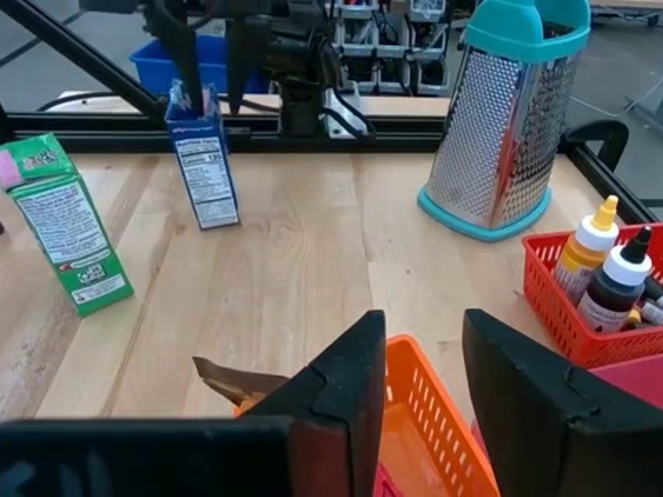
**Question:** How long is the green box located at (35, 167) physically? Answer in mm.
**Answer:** About 135mm, I think.

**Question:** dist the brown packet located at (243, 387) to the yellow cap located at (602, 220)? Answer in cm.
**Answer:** Looks like 27.1cm.

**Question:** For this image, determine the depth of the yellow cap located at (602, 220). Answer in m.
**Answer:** Estimated at 0.326m.

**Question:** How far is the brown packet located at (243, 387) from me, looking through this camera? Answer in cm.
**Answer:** The depth is 19.5cm.

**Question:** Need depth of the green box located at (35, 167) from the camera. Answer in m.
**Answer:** The camera is 0.299m from the green box located at (35, 167).

